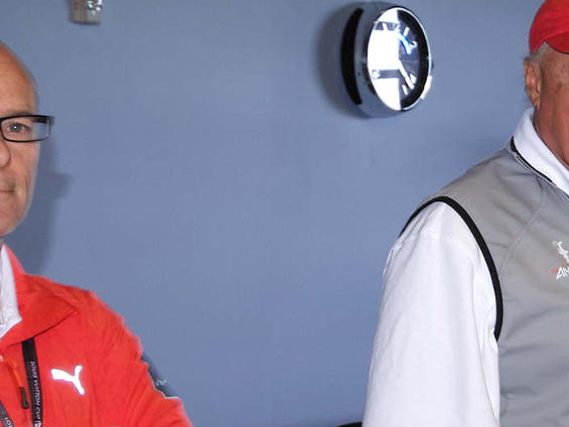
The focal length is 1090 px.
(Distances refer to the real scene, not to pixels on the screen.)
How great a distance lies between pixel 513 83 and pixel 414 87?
78cm

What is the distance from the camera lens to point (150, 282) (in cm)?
395

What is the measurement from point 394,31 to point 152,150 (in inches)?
50.1

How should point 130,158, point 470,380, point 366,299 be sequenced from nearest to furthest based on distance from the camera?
point 470,380 < point 130,158 < point 366,299

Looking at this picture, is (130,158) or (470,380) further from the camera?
(130,158)

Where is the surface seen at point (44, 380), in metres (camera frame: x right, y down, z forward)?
(-0.36, 0.25, 1.65)

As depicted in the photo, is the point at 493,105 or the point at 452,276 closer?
the point at 452,276

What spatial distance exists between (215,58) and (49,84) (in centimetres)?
71

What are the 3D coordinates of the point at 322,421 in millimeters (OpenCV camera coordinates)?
(161, 877, 4562)

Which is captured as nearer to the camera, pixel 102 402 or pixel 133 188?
pixel 102 402

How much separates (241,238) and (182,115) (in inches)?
20.9

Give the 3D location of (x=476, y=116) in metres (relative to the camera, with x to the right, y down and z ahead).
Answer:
(0.91, -0.46, 5.14)

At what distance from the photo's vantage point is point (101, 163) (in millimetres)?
3824

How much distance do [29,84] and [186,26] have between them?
2.42 meters

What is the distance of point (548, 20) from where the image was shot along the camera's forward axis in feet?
6.41

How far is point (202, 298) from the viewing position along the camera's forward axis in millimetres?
4110

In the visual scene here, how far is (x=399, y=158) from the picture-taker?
4.81 m

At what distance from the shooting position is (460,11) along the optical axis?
201 inches

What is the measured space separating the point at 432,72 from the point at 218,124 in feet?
4.01

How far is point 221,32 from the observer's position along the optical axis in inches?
165

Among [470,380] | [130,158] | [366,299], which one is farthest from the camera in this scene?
[366,299]

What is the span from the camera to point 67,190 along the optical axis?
3.73m

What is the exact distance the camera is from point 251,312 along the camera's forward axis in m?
4.26
